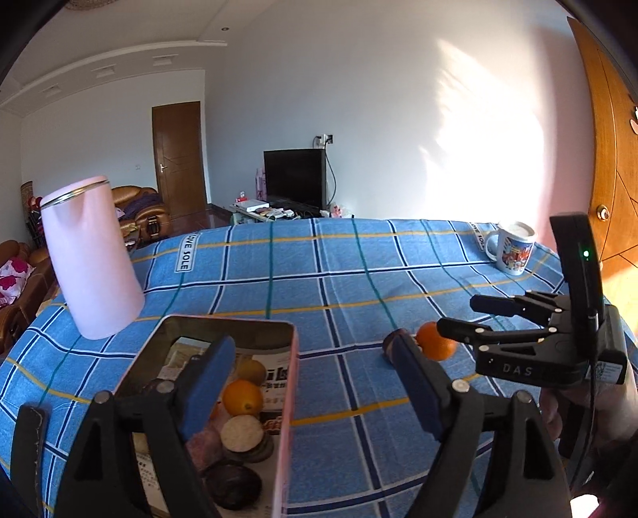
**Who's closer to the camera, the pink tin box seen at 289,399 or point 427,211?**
The pink tin box seen at 289,399 is closer.

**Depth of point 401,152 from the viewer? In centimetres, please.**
The camera is 120.8 centimetres from point 401,152.

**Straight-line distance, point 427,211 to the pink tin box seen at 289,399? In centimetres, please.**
Best guess: 132.4 centimetres.

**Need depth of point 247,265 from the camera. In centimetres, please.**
Maybe 39.2 centimetres.

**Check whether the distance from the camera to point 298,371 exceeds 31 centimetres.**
No.

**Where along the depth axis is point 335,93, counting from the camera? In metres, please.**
Around 1.371 metres.

